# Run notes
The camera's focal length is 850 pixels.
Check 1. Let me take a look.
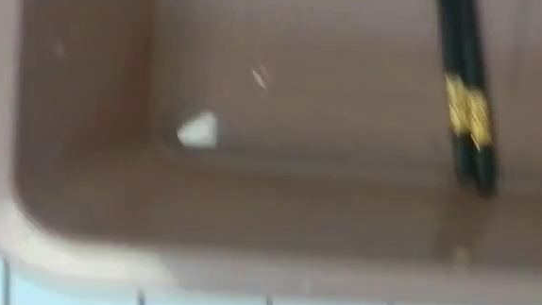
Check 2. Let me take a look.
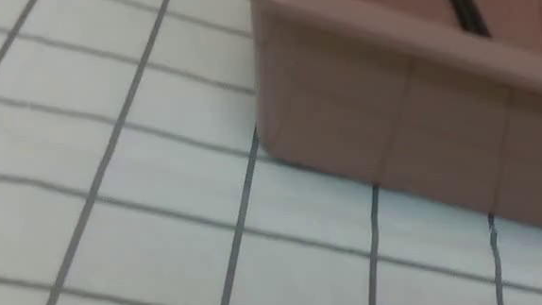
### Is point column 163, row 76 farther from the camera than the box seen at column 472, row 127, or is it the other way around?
point column 163, row 76

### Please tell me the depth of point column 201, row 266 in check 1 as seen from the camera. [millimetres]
244 mm

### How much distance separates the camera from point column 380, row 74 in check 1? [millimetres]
324 mm

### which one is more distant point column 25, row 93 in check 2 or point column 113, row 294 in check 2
point column 25, row 93 in check 2

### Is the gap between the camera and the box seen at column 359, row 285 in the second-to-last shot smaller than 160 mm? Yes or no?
no

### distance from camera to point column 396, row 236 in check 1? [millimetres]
266 mm

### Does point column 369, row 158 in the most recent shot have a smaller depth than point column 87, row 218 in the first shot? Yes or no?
no

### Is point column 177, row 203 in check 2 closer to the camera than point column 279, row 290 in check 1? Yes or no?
no

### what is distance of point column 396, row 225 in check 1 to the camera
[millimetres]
279 mm

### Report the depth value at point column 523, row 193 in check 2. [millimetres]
303 mm

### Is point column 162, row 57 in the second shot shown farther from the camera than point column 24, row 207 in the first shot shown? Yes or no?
yes

